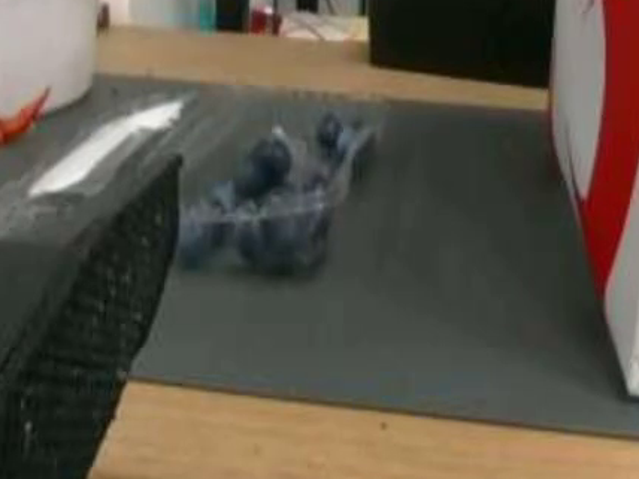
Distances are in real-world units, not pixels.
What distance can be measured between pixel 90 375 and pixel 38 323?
0.039 ft

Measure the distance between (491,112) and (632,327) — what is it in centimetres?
37.1

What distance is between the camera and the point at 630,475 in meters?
0.25

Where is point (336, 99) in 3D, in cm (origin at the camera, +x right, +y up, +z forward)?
(1.7, 9.5, 65.6)

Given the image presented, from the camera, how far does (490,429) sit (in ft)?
0.90

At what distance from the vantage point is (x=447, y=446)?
0.874 feet

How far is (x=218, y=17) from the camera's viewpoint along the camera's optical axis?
1.05m

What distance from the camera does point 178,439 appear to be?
0.912 ft

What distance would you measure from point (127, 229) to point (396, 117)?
52.3cm

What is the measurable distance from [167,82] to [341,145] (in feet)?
0.90

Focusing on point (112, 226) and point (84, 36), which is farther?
point (84, 36)

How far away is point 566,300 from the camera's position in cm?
34.8

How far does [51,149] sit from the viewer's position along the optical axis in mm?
530

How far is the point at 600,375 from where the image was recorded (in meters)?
0.29

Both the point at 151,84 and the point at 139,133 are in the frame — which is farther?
the point at 151,84

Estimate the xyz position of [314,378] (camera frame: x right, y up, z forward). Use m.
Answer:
(-0.001, -0.042, 0.302)

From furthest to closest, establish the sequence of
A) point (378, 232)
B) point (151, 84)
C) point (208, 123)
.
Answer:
point (151, 84)
point (208, 123)
point (378, 232)

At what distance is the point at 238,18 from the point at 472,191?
0.66m

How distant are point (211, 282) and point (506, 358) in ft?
0.49

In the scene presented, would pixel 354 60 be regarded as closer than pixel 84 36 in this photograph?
No

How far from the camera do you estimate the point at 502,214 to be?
0.44 metres

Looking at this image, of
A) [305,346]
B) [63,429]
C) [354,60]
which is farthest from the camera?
[354,60]

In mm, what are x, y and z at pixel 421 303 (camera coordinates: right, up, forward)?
(50, -23, 351)
